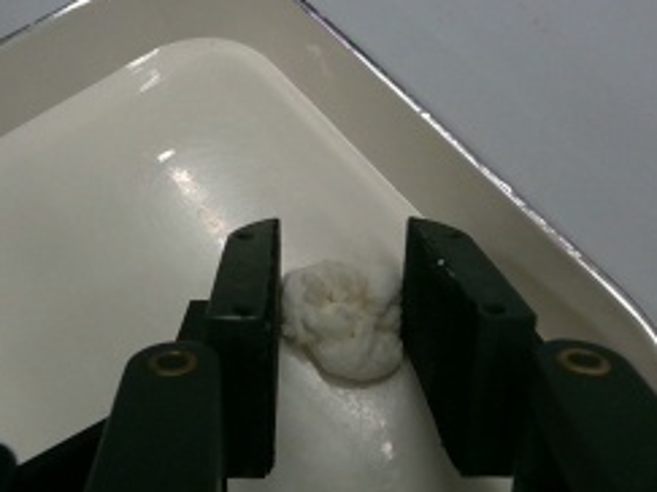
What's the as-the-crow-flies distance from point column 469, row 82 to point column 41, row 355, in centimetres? Approx. 11.2cm
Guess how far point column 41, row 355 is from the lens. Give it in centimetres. Approx. 11.0cm
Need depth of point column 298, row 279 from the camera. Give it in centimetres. Approx. 10.0cm
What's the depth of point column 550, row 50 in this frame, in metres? Approx. 0.146m
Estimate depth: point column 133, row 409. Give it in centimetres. Approx. 5.9cm
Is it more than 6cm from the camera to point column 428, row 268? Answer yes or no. Yes
